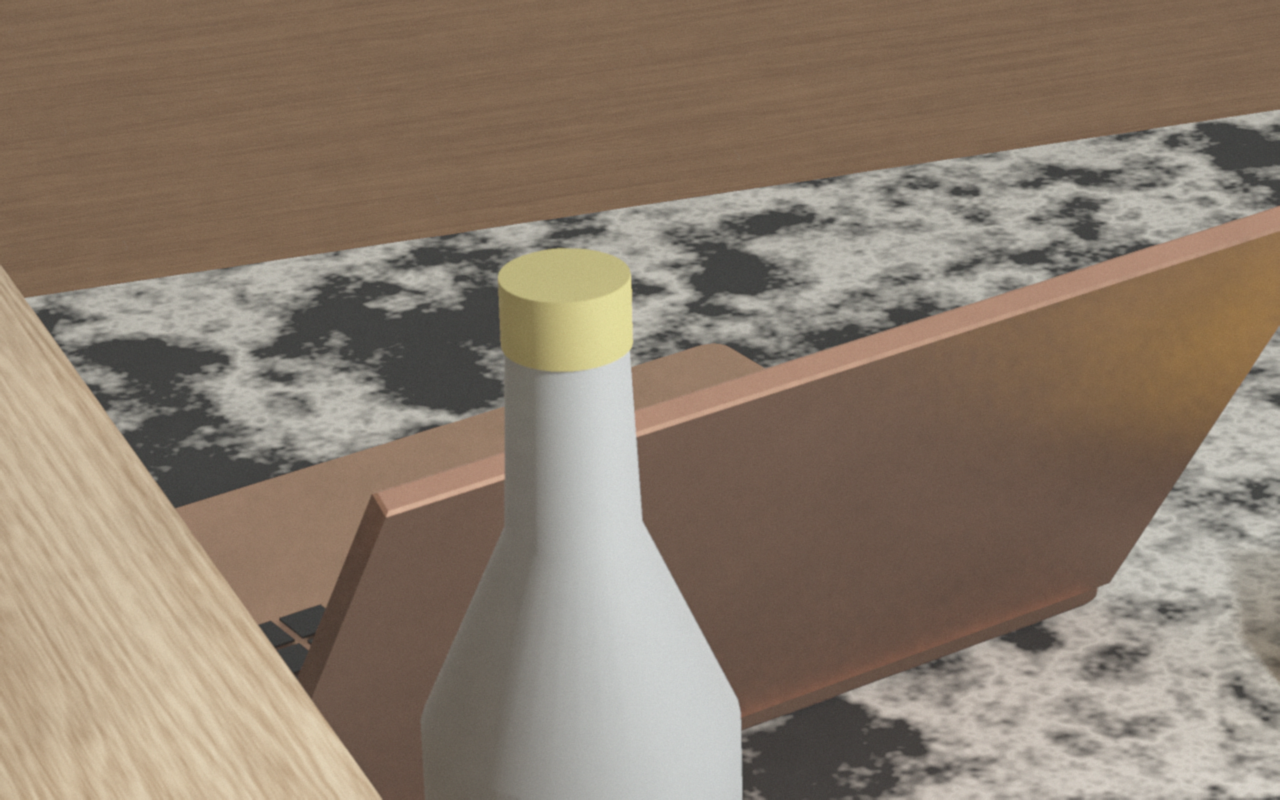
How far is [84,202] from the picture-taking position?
145.35 inches

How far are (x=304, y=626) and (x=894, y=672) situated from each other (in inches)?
7.71

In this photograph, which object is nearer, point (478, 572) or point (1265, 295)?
point (478, 572)

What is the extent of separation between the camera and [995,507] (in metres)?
1.332

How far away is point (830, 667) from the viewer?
137.2 centimetres

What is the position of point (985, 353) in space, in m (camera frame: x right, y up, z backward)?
(0.099, 0.013, -1.229)

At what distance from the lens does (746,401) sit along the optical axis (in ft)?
3.844

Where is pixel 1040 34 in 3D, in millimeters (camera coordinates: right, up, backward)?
(375, 342, -3994)

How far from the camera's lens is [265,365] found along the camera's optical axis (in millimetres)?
1630

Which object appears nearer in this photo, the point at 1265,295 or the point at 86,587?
the point at 86,587

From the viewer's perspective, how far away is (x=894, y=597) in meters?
1.350

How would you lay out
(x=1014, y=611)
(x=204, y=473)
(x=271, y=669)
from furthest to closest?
(x=204, y=473)
(x=1014, y=611)
(x=271, y=669)

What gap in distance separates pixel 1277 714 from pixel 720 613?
0.669 feet

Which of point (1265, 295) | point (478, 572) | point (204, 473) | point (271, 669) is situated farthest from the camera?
point (204, 473)

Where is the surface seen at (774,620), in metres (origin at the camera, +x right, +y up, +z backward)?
(0.041, -0.068, -1.314)

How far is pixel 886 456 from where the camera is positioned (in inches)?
49.35

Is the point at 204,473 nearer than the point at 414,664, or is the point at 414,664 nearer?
the point at 414,664

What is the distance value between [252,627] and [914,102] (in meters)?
3.010

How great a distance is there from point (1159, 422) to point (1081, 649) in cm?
10.6

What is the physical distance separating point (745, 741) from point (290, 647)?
156 mm

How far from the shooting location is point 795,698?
4.525ft

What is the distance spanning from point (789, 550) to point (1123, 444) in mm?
132

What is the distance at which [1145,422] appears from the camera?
1338 mm
